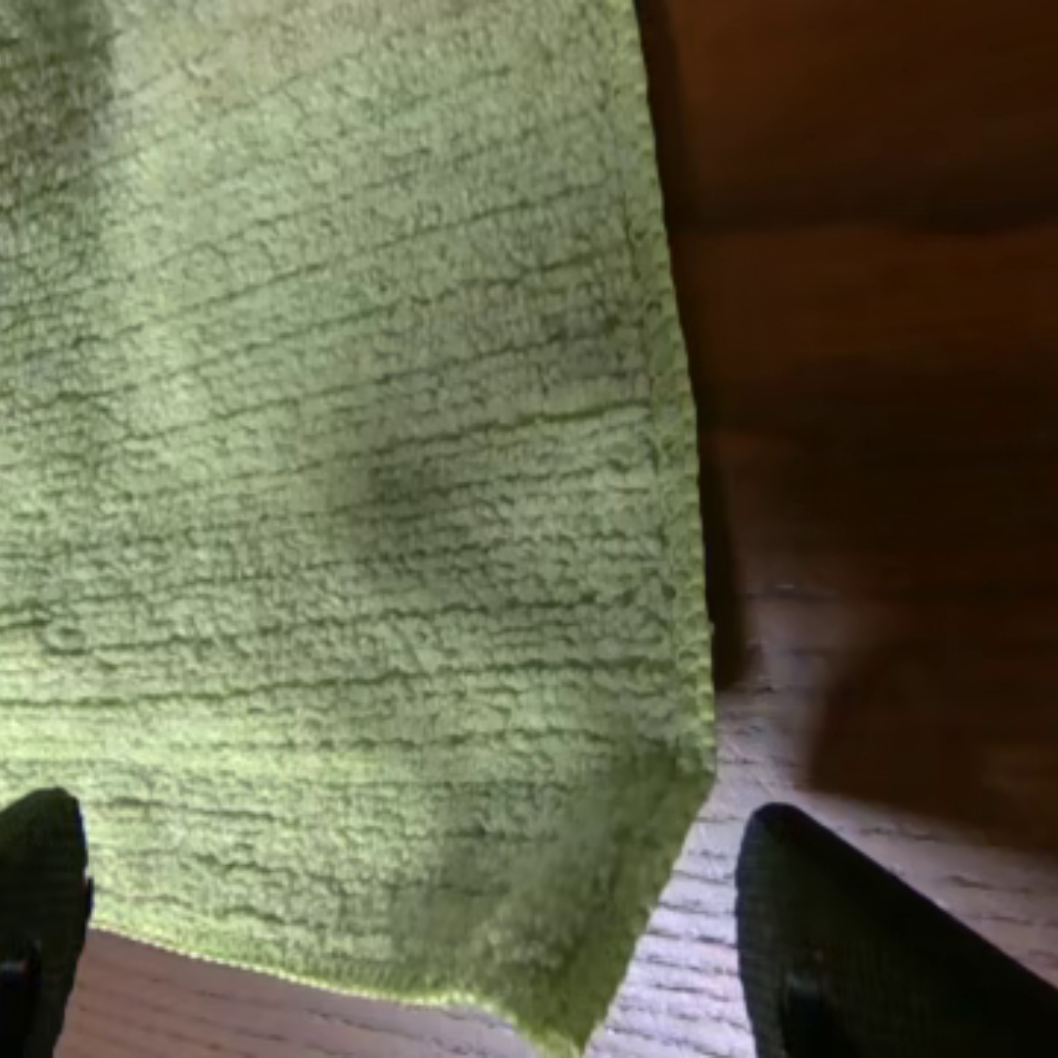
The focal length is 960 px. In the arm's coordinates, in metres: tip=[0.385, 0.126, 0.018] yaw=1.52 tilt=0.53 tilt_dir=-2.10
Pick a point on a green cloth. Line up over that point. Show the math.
Green cloth: at (86, 398)
Spot straight below the gripper: (490, 788)
Error right in the image: about -0.060 m
Error up in the image: about 0.044 m
Image right, in the arm's axes = (cos(yaw), sin(yaw)) = (cos(1.52), sin(1.52)) = (0.051, 0.999)
Image up, in the arm's axes = (-sin(yaw), cos(yaw)) = (-0.999, 0.051)
Move = error right * image right + error up * image up = -0.060 * (0.051, 0.999) + 0.044 * (-0.999, 0.051) = (-0.047, -0.058) m
New position = tip + move = (0.385, 0.126) + (-0.047, -0.058) = (0.338, 0.068) m
Length of the move = sqrt((-0.047)^2 + (-0.058)^2) = 0.075 m
Lined up before moving (within 0.02 m)? 0.075 >= 0.02, so no
